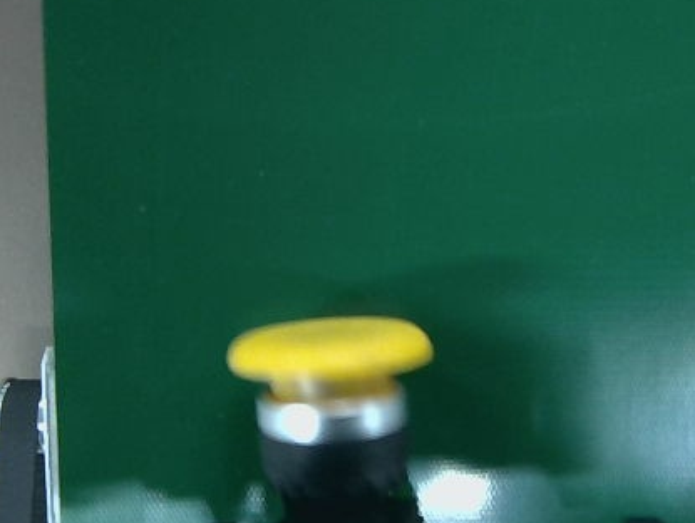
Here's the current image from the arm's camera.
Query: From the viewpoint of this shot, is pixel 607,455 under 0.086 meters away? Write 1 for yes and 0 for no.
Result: 0
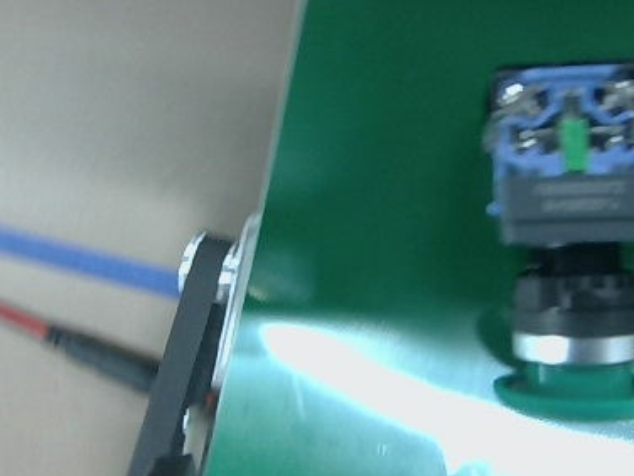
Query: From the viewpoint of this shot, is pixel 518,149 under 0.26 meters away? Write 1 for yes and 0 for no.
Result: 1
